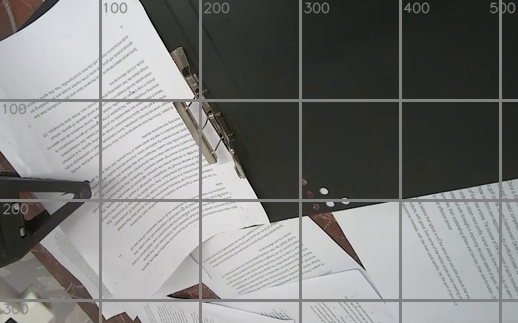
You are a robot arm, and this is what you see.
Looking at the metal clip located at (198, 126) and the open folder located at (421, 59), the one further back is the metal clip.
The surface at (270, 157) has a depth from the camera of 0.306 metres.
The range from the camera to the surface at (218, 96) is 0.281 metres.
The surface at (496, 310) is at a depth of 0.342 metres.
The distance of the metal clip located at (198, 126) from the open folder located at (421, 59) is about 0.184 metres.
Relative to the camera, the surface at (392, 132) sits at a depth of 0.262 metres.
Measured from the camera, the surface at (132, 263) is 0.364 metres away.
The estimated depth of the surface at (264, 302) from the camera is 0.440 metres.
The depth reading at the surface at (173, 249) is 0.383 metres.
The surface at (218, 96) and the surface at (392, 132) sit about 0.150 metres from each other.
